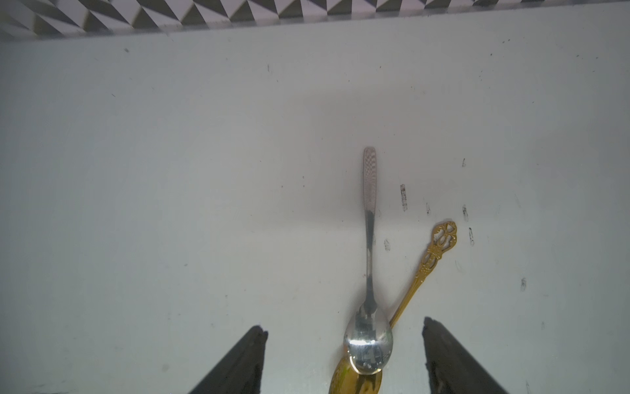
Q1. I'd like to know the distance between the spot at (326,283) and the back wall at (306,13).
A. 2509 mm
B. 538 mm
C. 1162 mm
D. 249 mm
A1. D

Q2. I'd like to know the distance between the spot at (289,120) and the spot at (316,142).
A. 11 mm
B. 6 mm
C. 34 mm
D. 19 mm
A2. C

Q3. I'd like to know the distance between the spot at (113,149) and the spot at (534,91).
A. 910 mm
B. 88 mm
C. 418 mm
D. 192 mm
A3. C

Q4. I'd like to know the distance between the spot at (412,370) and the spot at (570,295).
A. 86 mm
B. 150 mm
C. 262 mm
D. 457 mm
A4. B

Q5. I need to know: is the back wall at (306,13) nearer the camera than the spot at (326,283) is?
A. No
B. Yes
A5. A

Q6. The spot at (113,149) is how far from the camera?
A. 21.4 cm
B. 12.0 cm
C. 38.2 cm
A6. A

